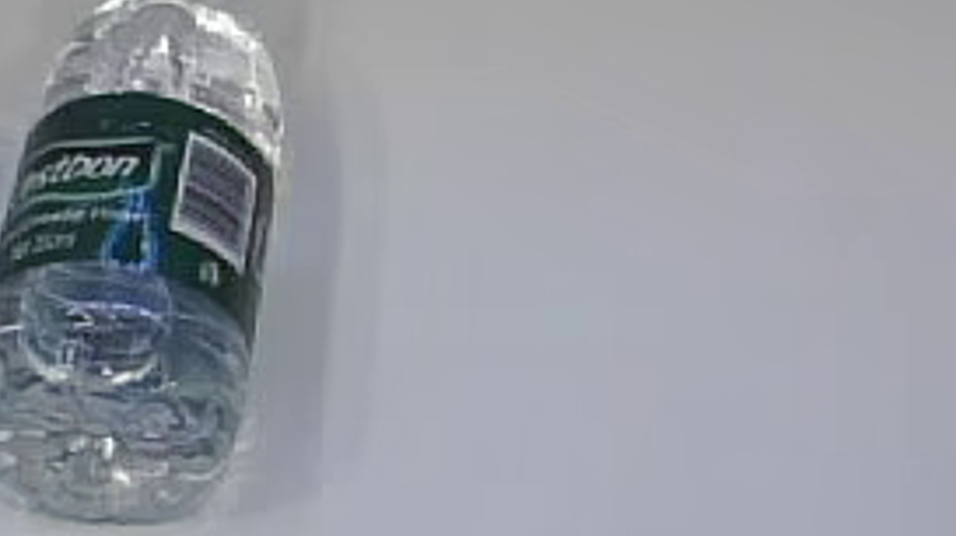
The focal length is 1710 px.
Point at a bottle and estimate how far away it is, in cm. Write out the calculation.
Pixel: (106, 366)
Opposite edges: (15, 191), (264, 247)
Apparent size = √((264 − 15)² + (247 − 191)²) = 255 px
Actual size ≈ 5.8 cm
Distance = focal length × actual size ÷ apparent size = 1710 × 5.8 ÷ 255 = 38.9 cm
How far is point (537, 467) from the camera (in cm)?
40.7
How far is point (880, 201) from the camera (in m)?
0.47
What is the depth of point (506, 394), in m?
0.42
